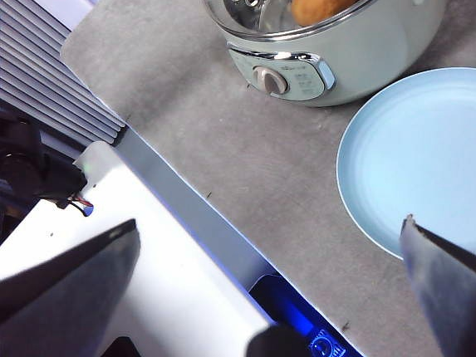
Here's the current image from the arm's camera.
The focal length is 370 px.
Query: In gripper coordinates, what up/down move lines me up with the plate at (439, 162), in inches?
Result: down 2.5
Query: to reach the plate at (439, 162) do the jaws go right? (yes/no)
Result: yes
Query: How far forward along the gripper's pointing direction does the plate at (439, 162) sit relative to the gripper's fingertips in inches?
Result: 8.7
